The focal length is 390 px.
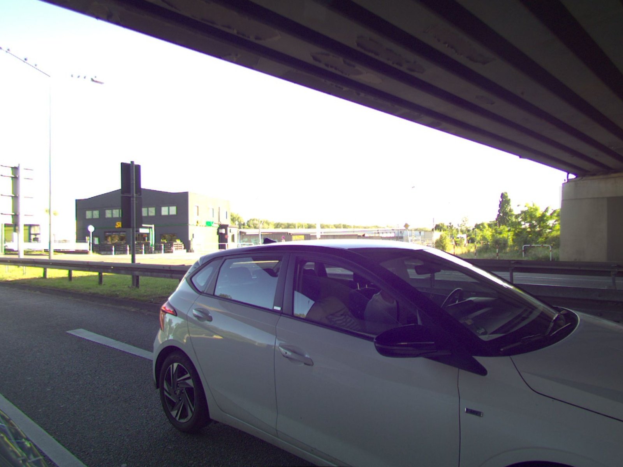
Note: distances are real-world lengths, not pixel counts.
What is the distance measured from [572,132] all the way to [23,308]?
18470 millimetres

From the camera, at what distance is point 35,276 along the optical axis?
1543cm

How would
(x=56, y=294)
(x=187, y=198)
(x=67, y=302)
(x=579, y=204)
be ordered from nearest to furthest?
(x=67, y=302) < (x=56, y=294) < (x=579, y=204) < (x=187, y=198)

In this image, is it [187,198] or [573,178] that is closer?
[573,178]

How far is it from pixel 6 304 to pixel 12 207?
48.4 ft

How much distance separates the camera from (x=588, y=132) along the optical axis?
1341 cm

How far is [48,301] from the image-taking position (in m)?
9.84

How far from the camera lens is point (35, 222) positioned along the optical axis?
2174 cm

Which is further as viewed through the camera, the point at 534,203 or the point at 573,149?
the point at 534,203

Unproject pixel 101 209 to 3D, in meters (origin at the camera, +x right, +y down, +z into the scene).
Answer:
(-27.93, -3.11, 51.63)

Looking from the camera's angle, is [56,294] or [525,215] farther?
[525,215]

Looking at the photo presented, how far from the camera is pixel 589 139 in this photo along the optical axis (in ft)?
53.4

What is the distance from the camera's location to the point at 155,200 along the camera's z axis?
4931cm

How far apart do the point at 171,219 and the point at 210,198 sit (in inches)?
252

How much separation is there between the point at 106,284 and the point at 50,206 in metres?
10.1

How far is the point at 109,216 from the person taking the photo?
51.5m

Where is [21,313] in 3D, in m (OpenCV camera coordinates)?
(-6.16, 1.64, 8.27)

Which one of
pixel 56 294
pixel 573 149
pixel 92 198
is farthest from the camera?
pixel 92 198

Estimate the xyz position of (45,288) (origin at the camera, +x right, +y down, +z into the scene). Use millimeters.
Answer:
(-7752, 1574, 11342)

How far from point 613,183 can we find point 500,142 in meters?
10.3

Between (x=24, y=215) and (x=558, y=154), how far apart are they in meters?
26.9

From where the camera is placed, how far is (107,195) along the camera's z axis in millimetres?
51508

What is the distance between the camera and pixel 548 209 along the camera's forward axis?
48542 mm
